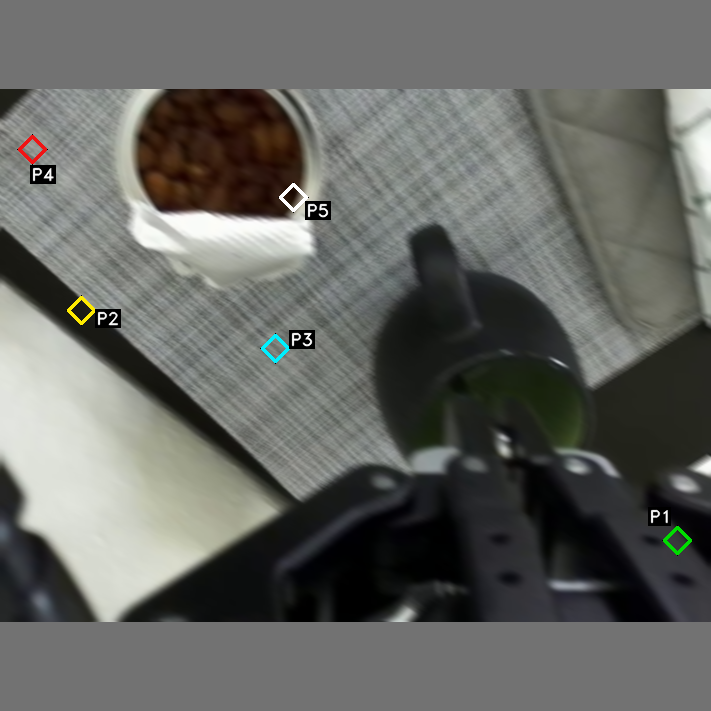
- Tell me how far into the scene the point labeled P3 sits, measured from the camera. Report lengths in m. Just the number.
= 0.386
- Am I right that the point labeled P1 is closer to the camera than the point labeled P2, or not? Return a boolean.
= true
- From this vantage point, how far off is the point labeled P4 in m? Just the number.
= 0.323
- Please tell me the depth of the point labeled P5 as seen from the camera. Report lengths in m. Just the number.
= 0.309
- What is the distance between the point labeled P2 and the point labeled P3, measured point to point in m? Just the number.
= 0.110
